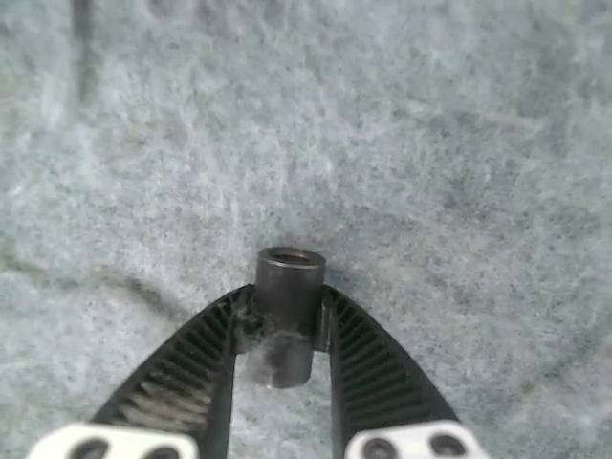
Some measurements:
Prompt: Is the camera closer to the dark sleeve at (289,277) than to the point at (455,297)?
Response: yes

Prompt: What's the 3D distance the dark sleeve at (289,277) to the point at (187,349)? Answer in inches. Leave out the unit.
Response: 1.2

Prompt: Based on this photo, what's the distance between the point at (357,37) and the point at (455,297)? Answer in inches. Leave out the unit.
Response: 3.1

